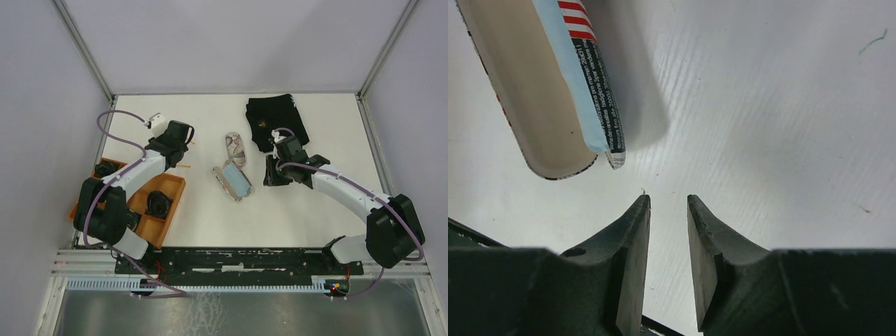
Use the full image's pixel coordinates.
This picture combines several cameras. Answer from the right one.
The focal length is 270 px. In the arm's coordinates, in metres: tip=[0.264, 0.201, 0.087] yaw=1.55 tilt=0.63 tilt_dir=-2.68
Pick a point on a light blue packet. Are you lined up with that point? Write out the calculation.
Light blue packet: pixel (582, 63)
Where the gripper would land if it went straight down: (699, 160)
Offset right in the picture ≈ -0.064 m
Offset up in the picture ≈ 0.071 m
Picture right, in the arm's axes = (cos(yaw), sin(yaw)) = (cos(1.55), sin(1.55)) = (0.021, 1.000)
Picture up, in the arm's axes = (-sin(yaw), cos(yaw)) = (-1.000, 0.021)
Move = offset right · picture right + offset up · picture up = -0.064 · (0.021, 1.000) + 0.071 · (-1.000, 0.021) = (-0.072, -0.063) m
Goal = tip + move = (0.264, 0.201) + (-0.072, -0.063) = (0.192, 0.138) m
Length of the move = √((-0.072)² + (-0.063)²) = 0.096 m
Lined up (within 0.02 m)? 0.096 ≥ 0.02, so no
